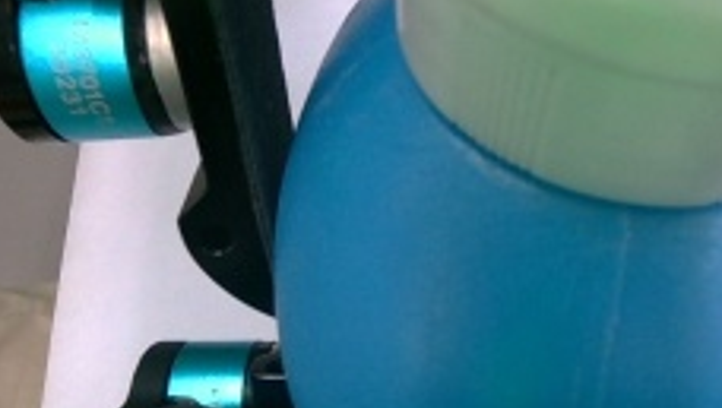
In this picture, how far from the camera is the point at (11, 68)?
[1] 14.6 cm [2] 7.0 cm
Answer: [2] 7.0 cm
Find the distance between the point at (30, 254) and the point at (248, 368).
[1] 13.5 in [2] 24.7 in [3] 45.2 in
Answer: [3] 45.2 in
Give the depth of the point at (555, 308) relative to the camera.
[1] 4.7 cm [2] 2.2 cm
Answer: [1] 4.7 cm
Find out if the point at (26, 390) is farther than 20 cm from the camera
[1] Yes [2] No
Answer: [1] Yes
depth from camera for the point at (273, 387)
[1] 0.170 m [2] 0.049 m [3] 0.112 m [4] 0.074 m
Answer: [4] 0.074 m
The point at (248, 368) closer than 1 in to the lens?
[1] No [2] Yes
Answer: [1] No
